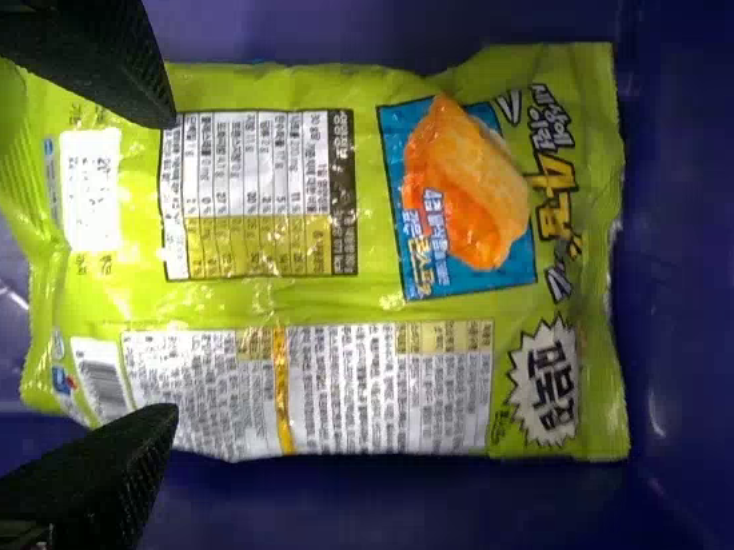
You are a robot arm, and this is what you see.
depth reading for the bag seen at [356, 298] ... 0.182 m
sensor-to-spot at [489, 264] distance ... 0.184 m
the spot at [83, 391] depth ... 0.198 m
